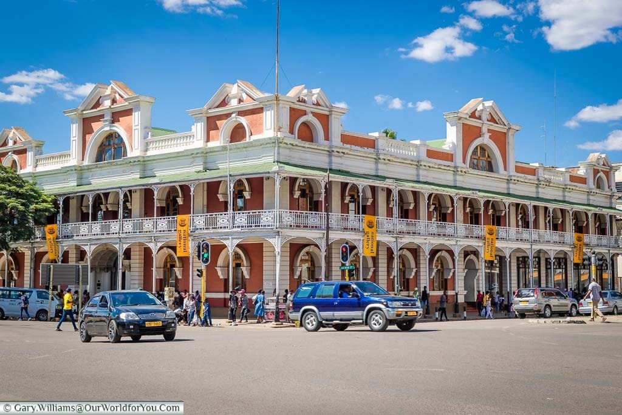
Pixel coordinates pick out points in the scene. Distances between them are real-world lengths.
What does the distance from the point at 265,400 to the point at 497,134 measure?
42039mm

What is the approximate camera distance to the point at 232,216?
1420 inches

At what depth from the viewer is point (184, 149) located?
4094 cm

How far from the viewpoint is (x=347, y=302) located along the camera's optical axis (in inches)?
1006

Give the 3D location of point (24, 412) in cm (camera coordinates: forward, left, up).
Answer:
(941, 337, -242)

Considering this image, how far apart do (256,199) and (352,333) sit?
590 inches

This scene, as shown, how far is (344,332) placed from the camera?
2541 centimetres

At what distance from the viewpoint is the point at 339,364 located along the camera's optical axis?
14852mm

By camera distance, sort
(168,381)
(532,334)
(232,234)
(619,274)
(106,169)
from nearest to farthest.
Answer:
1. (168,381)
2. (532,334)
3. (232,234)
4. (106,169)
5. (619,274)

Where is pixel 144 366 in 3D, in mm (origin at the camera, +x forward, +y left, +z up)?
(14641, 3044, -2916)

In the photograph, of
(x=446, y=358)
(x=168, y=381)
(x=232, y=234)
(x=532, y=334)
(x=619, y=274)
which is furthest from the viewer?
(x=619, y=274)

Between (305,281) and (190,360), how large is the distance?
2270 cm

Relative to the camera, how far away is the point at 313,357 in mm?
16266

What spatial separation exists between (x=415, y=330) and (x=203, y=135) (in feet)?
60.8

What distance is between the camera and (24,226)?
43438 mm

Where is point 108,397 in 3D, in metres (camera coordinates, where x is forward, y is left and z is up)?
(10.77, 2.73, -2.56)

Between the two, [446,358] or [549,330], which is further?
[549,330]

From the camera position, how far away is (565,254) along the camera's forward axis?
5322cm

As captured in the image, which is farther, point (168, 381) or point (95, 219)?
point (95, 219)

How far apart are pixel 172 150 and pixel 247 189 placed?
5800mm

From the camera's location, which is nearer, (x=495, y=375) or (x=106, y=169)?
(x=495, y=375)

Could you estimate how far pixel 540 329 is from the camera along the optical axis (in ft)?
87.0

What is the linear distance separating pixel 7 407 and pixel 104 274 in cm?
3685
